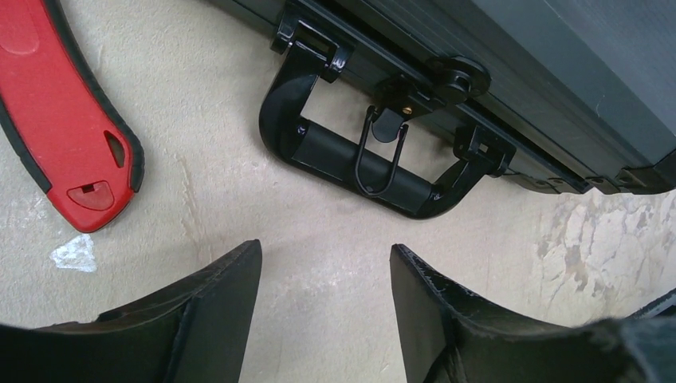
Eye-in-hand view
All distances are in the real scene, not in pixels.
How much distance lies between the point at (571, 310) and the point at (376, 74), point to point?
296 millimetres

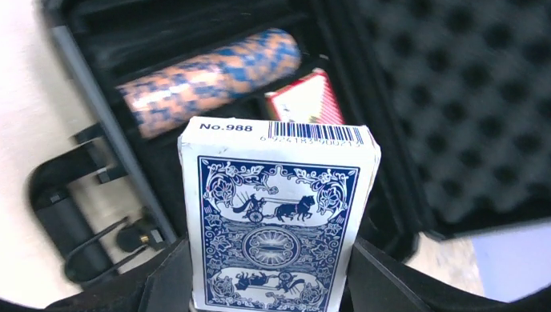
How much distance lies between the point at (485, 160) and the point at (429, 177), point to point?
52 millimetres

